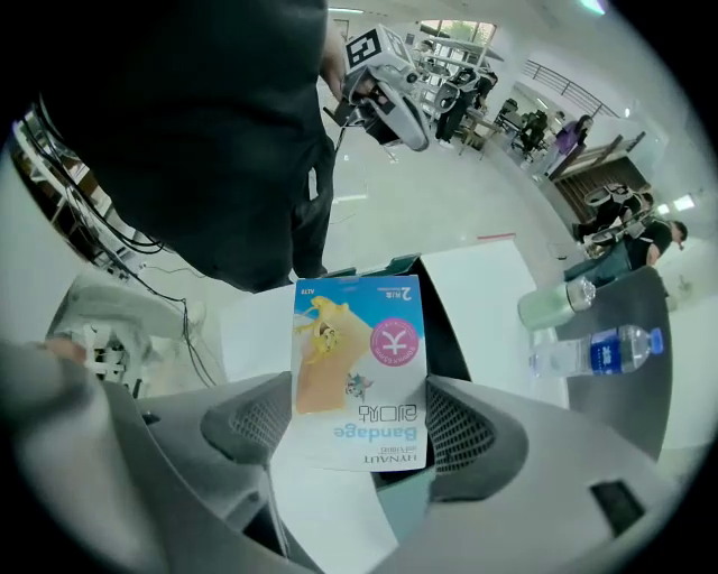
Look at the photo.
Q: distance from the bandage box near 361,370 to the spot at 470,321? Reply in plain English.
A: Straight-line distance, the bandage box near 361,370 to the spot at 470,321: 0.217 m.
Q: Do you think the open box near 447,326 or the bandage box near 361,370 is closer to the camera? Reply in plain English.
A: For the open box near 447,326 versus the bandage box near 361,370, closer to the camera is the bandage box.
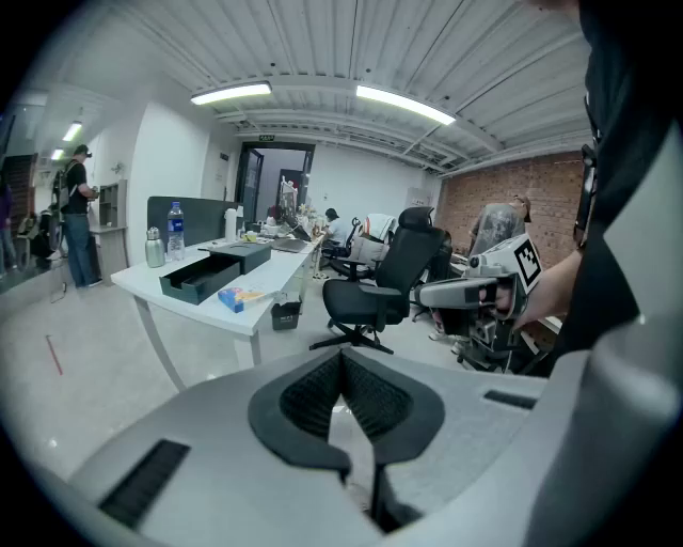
Q: distance from the bandage box near 235,298 to the spot at 345,186? Reply in plain English.
A: Straight-line distance, the bandage box near 235,298 to the spot at 345,186: 3.681 m.
Q: Do you think the bandage box near 235,298 or the spot at 296,246 is closer to the camera? Reply in plain English.
A: For the bandage box near 235,298 versus the spot at 296,246, closer to the camera is the bandage box near 235,298.
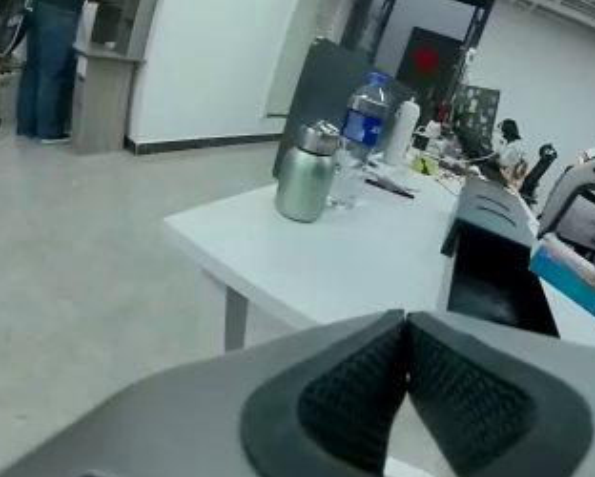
Q: distance from the bottle near 369,117 to the bandage box near 569,275? Reply in plain English.
A: Straight-line distance, the bottle near 369,117 to the bandage box near 569,275: 0.346 m.
Q: Do you think the bandage box near 569,275 or the spot at 578,4 is closer to the camera? Reply in plain English.
A: For the bandage box near 569,275 versus the spot at 578,4, closer to the camera is the bandage box near 569,275.
